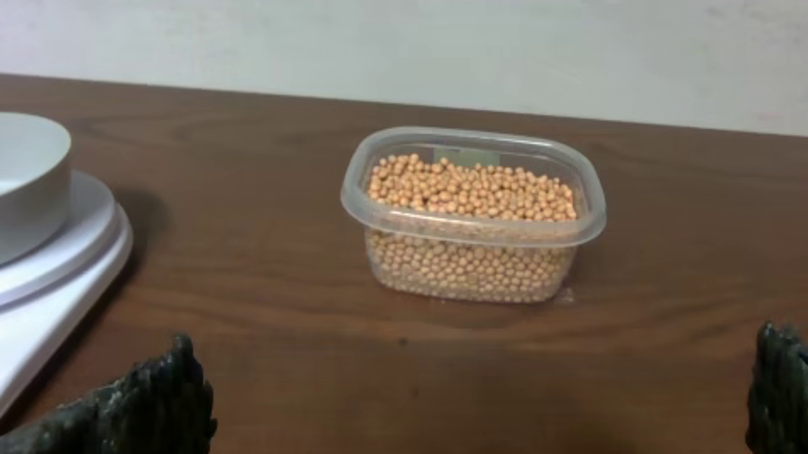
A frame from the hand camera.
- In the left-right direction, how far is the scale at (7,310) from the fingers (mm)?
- left 242 millimetres
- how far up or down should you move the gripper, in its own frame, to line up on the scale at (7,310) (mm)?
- down 102 millimetres
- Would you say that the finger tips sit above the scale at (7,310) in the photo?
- no
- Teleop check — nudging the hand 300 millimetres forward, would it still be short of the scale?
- no
